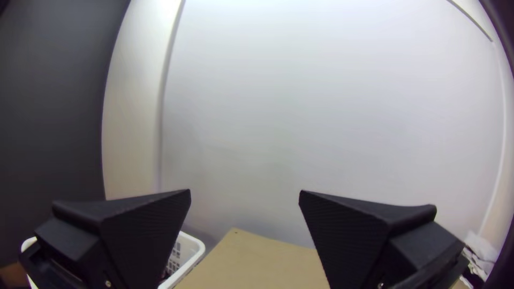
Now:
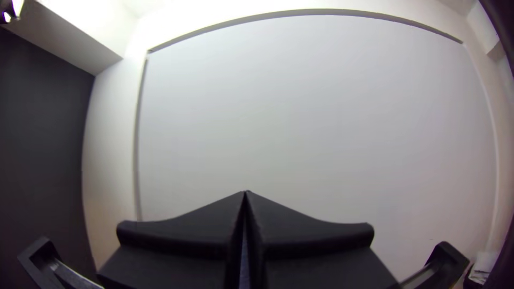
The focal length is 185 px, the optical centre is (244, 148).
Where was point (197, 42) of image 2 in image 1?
out of view
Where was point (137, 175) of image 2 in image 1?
[168, 54]
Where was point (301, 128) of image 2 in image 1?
[325, 27]
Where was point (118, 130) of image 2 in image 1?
[156, 20]
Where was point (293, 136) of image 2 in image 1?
[318, 31]
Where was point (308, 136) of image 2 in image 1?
[331, 34]
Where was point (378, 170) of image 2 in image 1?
[390, 82]
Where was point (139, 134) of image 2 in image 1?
[177, 21]
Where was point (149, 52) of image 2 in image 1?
out of view
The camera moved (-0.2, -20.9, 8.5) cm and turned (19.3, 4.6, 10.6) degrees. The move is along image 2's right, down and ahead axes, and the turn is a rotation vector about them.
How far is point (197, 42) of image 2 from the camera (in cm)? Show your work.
In image 1: out of view, so can't triangulate
Estimated depth ≈ 69.2 cm
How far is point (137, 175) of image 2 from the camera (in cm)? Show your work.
In image 1: (168, 54)
Lens distortion: too large to triangulate
Estimated depth ≈ 67.8 cm
